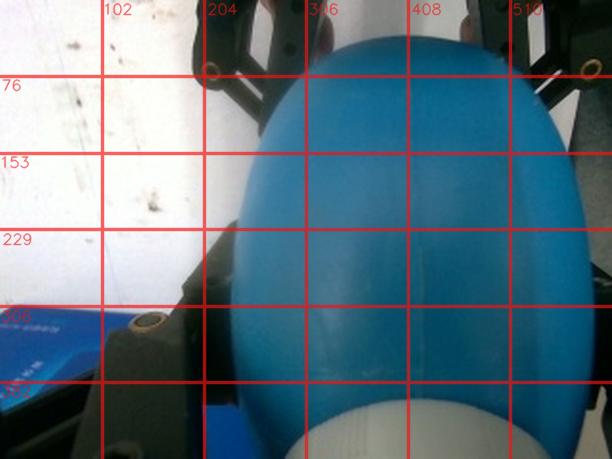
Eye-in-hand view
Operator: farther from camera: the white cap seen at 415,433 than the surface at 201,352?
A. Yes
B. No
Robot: B
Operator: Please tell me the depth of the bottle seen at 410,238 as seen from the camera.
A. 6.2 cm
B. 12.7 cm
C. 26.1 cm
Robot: A
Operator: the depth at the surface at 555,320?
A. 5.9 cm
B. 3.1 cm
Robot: A
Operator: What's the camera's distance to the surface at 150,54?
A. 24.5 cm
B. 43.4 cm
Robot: A
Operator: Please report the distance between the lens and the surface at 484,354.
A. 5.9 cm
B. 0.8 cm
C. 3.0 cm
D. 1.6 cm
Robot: A
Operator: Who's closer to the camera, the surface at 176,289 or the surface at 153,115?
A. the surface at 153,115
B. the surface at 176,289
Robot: A
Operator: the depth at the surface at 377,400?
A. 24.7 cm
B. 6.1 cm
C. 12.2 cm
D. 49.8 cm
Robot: B
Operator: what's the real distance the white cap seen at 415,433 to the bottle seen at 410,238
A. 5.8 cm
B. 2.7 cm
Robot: B
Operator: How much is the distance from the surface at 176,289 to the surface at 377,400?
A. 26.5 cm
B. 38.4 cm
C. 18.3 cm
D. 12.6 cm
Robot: A
